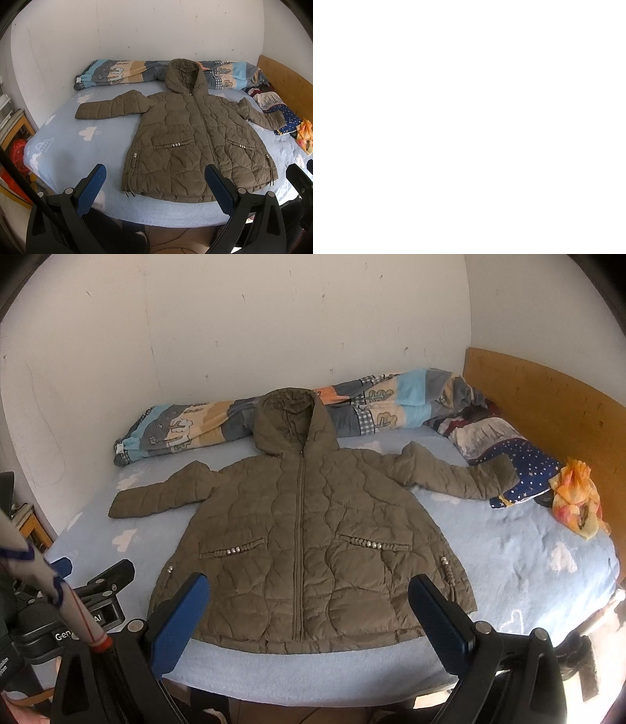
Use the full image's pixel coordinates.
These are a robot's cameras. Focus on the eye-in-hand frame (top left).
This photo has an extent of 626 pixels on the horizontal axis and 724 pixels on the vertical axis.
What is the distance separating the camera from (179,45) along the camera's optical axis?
1013 millimetres

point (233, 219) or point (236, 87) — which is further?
point (236, 87)

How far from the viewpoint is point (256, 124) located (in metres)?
0.49

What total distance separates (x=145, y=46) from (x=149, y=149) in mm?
1179

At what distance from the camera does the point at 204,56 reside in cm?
104.5

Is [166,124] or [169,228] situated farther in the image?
[166,124]

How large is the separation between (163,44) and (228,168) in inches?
49.38

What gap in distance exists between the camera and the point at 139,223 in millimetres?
252

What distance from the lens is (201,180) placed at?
11.54 inches

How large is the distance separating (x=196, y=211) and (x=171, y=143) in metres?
0.23

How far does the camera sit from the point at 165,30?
913mm

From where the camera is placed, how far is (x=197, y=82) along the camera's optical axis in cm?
66.6

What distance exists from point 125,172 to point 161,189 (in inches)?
4.31

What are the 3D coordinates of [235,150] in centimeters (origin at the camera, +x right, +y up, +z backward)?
(27.5, -7.0, -34.5)

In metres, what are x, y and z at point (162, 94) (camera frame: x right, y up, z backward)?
(0.034, 0.201, -0.659)

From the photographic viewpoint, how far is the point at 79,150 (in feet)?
1.33

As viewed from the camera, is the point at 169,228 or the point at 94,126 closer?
the point at 169,228
